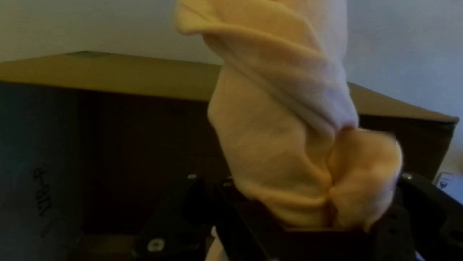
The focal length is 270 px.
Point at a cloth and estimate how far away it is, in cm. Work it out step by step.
Location: (278, 134)
Edges: (217, 135), (348, 87)
Size in pixels = sqrt((348 - 217)^2 + (135 - 87)^2) = 140 px
Real size: about 5.5 cm
Distance = focal length * real size / size in pixels = 270 * 5.5 / 140 = 10.6 cm
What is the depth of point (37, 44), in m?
0.448
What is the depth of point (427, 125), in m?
0.252
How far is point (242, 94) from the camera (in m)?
0.101
